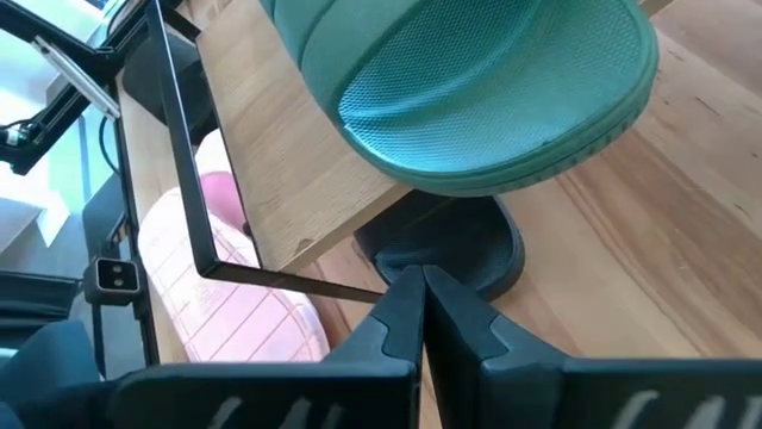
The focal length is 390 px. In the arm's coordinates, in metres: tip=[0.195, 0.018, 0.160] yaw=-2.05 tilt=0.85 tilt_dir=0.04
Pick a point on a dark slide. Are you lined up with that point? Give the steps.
Dark slide: pixel (458, 243)
Where the gripper would land, going straight down: (534, 323)
Error right in the image ≈ -0.036 m
Error up in the image ≈ 0.050 m
Image right, in the arm's axes = (cos(yaw), sin(yaw)) = (cos(-2.05), sin(-2.05)) = (-0.461, -0.887)
Image up, in the arm's axes = (-sin(yaw), cos(yaw)) = (0.887, -0.461)
Move = error right × image right + error up × image up = -0.036 × (-0.461, -0.887) + 0.050 × (0.887, -0.461) = (0.061, 0.009) m
Target = tip + move = (0.195, 0.018) + (0.061, 0.009) = (0.256, 0.027) m
Distance to move = √(0.061² + 0.009²) = 0.062 m
Lined up (within 0.02 m)? 0.062 ≥ 0.02, so no
